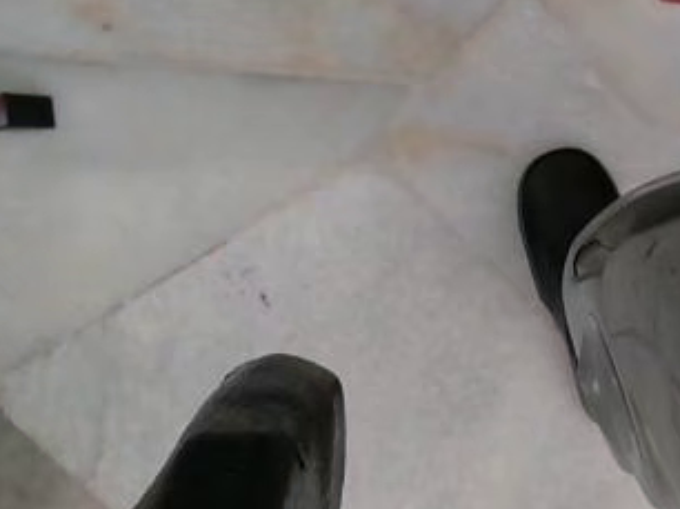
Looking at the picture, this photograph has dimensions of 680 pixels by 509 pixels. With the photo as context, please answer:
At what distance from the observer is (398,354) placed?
2.048 ft

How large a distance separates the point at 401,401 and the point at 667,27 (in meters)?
0.308

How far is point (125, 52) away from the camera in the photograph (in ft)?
2.095

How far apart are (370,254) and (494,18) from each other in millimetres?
176

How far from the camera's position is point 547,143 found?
23.62 inches

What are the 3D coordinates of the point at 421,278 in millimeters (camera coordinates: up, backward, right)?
(-17, -619, 57)

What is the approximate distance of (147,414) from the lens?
0.654 metres

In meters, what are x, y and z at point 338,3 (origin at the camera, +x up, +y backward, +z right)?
(0.164, -0.615, 0.001)

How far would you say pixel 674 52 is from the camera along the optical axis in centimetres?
58.2

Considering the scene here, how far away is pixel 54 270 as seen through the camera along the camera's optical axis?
2.154ft

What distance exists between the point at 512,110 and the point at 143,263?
0.273 m

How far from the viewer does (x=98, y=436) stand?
0.661 meters

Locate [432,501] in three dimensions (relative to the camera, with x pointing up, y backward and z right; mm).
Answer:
(-175, -625, 65)

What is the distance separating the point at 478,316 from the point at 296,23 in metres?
0.230

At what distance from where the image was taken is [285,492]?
71 mm

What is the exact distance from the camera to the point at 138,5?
2.084ft

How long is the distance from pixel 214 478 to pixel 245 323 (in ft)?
1.877

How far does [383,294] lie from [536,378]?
4.76 inches
